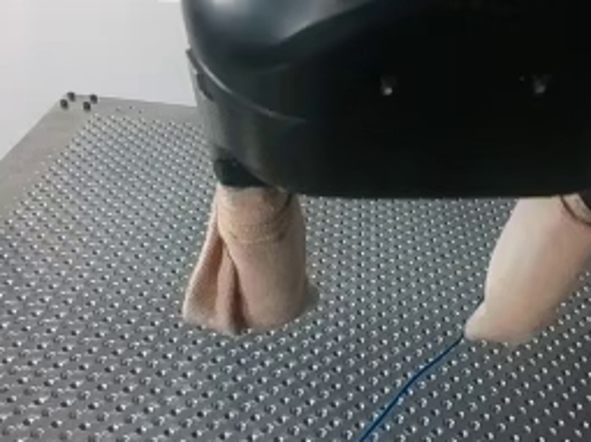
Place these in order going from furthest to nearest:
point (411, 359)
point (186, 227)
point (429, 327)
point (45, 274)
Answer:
point (186, 227) > point (45, 274) > point (429, 327) > point (411, 359)

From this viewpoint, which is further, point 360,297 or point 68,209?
point 68,209

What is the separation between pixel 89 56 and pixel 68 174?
2.194 feet

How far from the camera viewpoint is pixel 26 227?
0.740 metres

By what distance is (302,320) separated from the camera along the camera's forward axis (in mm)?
635

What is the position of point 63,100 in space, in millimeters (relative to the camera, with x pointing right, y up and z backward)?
(-317, 165, -1021)

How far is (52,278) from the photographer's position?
2.193 feet

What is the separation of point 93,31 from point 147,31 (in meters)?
0.102

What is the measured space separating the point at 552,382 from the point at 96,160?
584 mm

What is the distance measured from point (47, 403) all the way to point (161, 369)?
0.280 feet

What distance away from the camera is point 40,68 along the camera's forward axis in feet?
4.775

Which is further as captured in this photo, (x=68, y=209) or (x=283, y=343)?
(x=68, y=209)

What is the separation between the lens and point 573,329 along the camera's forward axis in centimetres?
64.0

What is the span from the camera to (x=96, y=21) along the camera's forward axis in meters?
1.410

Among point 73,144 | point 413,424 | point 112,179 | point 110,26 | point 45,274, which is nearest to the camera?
point 413,424

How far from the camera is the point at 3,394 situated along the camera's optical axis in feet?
1.777

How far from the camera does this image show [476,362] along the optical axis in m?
0.595

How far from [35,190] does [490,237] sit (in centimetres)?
50.4

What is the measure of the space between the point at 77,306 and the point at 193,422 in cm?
17.6

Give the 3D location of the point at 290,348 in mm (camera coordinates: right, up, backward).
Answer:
(-4, -109, -600)

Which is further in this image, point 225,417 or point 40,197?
point 40,197

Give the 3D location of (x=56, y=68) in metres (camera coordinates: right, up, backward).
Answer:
(-0.464, 0.297, -1.454)

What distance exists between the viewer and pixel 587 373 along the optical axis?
0.588 m
